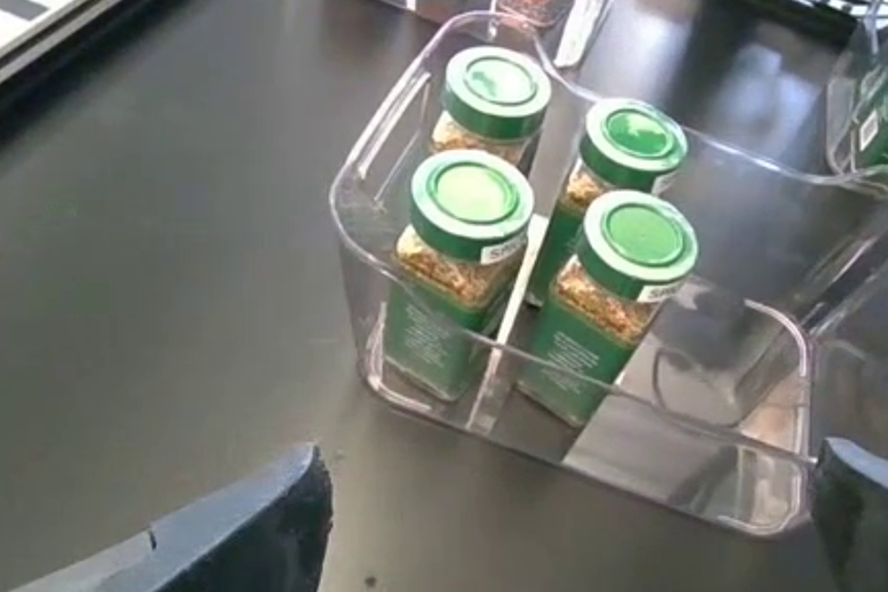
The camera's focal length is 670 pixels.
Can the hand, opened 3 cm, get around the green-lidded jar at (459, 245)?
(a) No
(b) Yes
(a) No
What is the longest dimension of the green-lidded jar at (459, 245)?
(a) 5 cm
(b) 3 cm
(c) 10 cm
(c) 10 cm
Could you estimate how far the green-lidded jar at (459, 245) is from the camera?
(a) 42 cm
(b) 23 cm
(b) 23 cm
